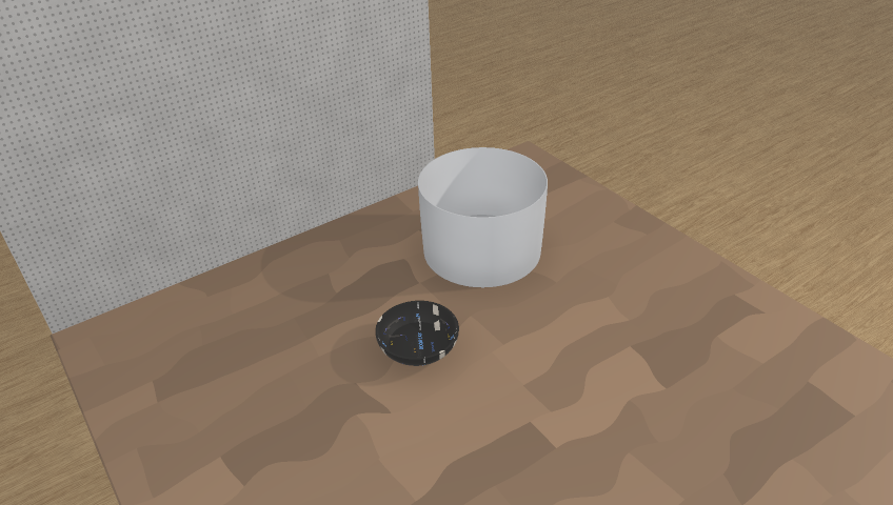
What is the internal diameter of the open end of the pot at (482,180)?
Around 0.169 m
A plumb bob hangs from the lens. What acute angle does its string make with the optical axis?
Around 52°
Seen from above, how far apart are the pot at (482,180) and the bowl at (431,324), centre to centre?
Around 0.209 m
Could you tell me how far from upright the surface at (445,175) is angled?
Around 1°
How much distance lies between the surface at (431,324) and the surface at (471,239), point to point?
Around 0.119 m
